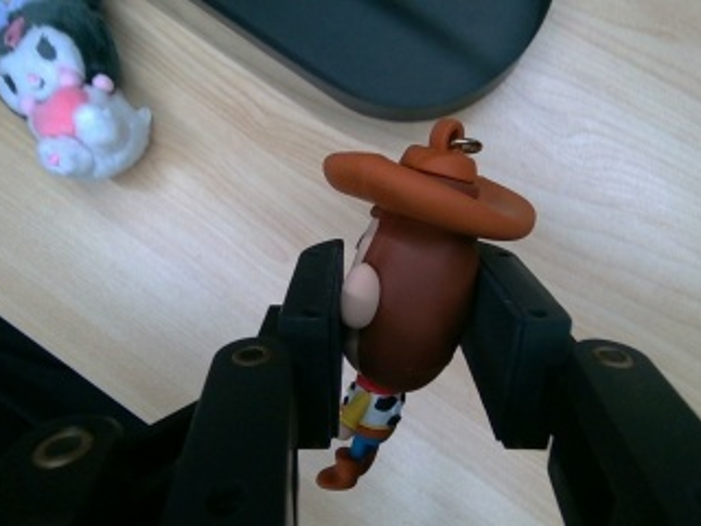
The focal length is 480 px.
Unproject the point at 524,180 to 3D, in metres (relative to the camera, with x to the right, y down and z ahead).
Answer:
(0.101, -0.047, 0.272)

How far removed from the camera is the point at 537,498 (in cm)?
27.4

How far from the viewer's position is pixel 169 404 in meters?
0.30

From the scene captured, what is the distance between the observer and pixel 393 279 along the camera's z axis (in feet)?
0.29

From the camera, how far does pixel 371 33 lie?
0.908ft

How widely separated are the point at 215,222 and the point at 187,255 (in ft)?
0.09

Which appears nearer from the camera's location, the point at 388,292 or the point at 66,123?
the point at 388,292

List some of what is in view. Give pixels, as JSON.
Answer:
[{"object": "small metal ring", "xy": [465, 143]}]

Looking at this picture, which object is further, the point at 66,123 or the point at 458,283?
the point at 66,123

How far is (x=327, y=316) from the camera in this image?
7.5 cm

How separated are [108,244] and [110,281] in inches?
0.92

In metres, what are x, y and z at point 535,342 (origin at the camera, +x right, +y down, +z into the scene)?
(0.029, 0.013, 0.074)

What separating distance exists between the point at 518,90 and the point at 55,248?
29.9 centimetres

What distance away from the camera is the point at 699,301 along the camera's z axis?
0.26 meters

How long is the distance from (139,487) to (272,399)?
2.0 cm

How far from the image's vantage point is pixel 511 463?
0.903 ft

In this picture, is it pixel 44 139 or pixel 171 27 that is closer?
pixel 44 139

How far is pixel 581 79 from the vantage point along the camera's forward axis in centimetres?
26.7
